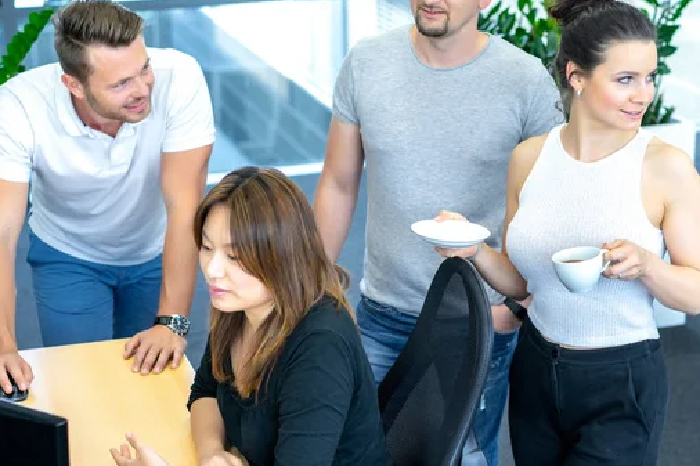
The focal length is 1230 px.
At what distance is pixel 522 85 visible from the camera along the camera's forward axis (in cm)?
255

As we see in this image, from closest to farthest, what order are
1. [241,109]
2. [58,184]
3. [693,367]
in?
[58,184] → [693,367] → [241,109]

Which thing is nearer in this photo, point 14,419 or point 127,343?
point 14,419

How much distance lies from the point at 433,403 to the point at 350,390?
0.20 meters

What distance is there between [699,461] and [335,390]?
1899mm

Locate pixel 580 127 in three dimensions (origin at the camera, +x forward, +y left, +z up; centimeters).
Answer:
(226, -42, 19)

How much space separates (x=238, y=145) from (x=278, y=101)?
289mm

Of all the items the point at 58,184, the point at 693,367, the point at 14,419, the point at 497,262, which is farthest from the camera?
the point at 693,367

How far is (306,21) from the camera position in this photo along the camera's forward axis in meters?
5.77

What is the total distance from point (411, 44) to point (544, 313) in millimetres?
713

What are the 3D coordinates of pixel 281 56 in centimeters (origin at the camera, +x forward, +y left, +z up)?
(583, 32, 84)

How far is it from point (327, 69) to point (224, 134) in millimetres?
587

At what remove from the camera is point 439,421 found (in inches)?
81.3

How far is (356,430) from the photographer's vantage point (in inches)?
79.4

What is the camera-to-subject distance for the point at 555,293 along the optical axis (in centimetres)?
224

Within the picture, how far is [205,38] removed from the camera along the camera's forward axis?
5669 millimetres

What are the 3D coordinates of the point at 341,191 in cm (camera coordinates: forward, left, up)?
(279, 2, 9)

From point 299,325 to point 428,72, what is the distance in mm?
799

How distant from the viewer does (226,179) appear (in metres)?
2.06

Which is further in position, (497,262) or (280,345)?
(497,262)

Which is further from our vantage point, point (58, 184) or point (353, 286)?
point (353, 286)

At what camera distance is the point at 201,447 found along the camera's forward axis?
7.00ft

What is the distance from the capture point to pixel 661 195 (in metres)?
2.15
